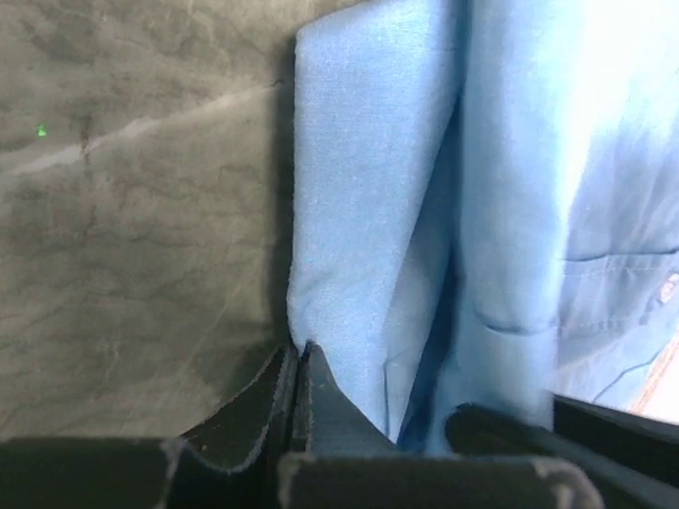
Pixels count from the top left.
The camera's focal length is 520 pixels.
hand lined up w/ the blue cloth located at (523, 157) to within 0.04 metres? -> Nope
